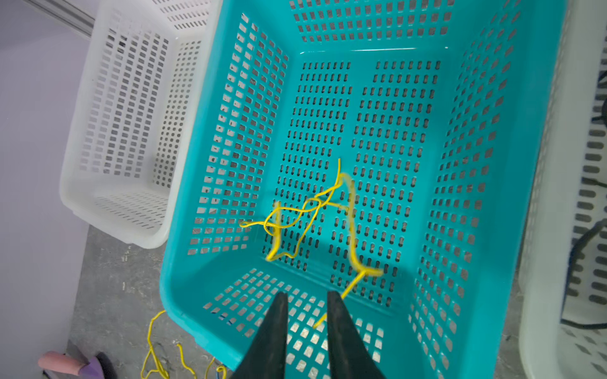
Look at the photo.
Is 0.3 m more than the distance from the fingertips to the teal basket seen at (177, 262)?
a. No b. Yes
b
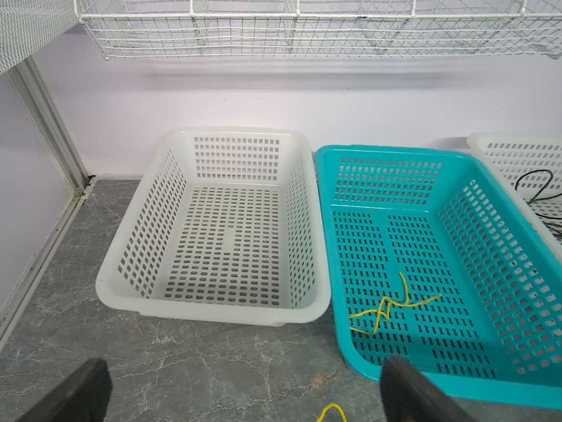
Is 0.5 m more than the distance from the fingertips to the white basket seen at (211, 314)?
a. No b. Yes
b
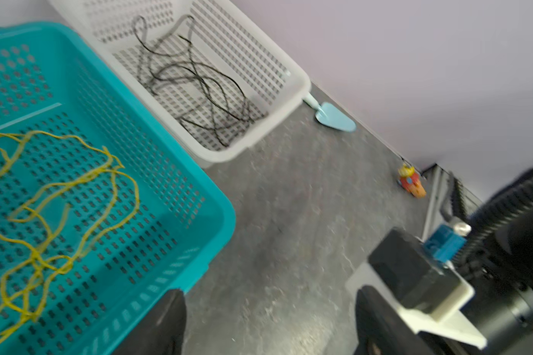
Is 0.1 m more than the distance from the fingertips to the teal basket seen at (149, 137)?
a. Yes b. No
b
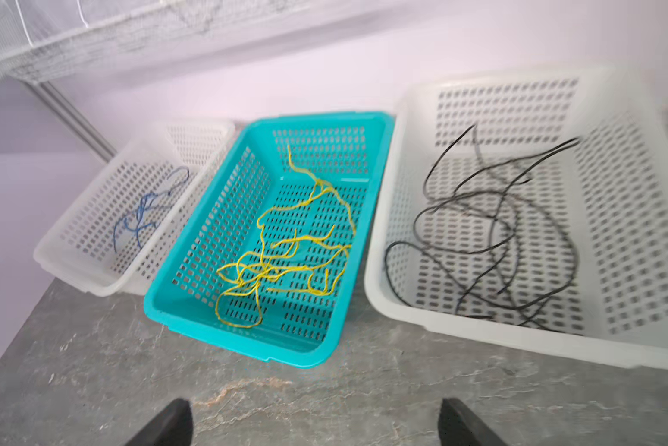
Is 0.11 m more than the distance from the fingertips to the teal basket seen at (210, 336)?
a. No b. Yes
a
